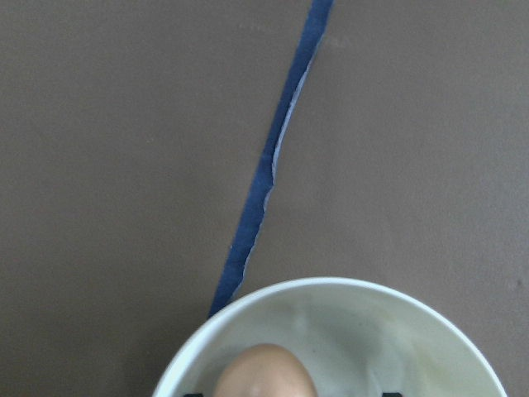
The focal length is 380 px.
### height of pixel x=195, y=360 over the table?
16 millimeters

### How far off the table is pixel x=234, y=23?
0 millimeters

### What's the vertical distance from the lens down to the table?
173 millimeters

